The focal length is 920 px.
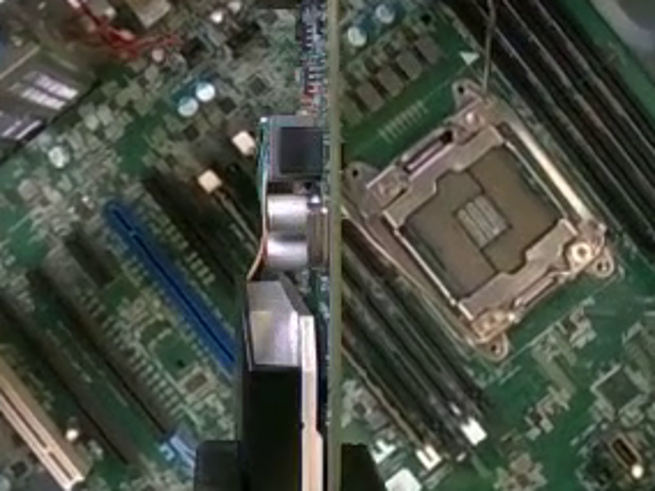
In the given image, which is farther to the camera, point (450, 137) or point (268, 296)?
point (450, 137)

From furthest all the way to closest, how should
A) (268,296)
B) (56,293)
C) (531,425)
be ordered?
(531,425), (56,293), (268,296)

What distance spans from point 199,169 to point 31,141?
7.1 cm

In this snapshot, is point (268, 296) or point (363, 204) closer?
point (268, 296)

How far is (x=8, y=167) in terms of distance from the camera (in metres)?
0.36

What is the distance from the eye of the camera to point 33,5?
0.855 feet

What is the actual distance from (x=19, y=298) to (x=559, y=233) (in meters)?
0.22

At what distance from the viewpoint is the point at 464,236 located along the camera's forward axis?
1.258ft

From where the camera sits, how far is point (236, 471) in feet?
0.48

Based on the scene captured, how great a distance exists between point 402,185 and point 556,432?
122mm

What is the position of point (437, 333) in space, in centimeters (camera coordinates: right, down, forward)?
(4.4, 3.5, 38.4)

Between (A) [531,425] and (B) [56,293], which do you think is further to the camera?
(A) [531,425]

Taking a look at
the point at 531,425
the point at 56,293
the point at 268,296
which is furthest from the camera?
the point at 531,425

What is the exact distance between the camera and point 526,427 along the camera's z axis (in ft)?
1.30

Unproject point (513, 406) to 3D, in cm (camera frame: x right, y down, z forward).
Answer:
(7.6, 6.6, 39.4)

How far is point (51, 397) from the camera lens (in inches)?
14.64

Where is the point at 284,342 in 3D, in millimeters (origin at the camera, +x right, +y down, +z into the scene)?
(-7, 16, 153)

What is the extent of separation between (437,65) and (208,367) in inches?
6.14

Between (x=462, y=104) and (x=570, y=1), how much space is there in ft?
0.20

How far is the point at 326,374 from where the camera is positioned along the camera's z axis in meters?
0.15

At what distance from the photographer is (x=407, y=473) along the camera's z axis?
39.1cm

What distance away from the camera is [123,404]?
0.38m

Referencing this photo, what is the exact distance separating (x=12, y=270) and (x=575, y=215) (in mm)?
233
